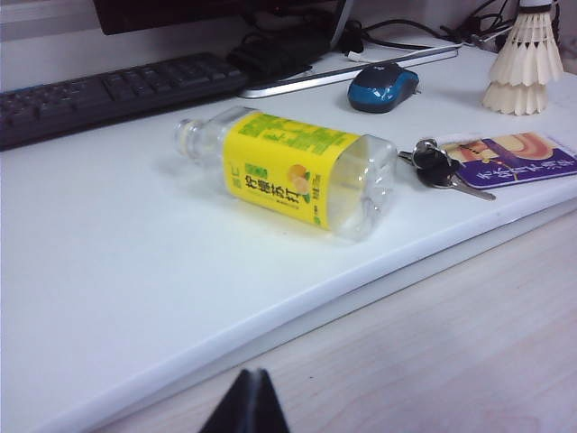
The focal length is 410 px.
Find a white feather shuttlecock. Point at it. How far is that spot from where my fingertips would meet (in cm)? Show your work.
Where the fingertips would meet: at (256, 381), depth ≈ 9.5 cm
White feather shuttlecock: at (519, 99), depth ≈ 40.2 cm
Ahead = object depth − fingertip depth = 40.2 − 9.5 = 30.7 cm
Right of the fingertips ≈ 22.8 cm
Down from the fingertips ≈ -15.3 cm
Distance = √(ahead² + right² + down²) = √(30.7² + 22.8² + (-15.3)²) = 41.2 cm
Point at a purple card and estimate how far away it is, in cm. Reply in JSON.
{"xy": [508, 160], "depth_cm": 32.9}
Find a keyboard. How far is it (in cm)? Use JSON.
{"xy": [42, 112], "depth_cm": 40.2}
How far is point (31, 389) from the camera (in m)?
0.19
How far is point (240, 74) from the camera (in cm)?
46.8
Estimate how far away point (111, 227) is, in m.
0.29
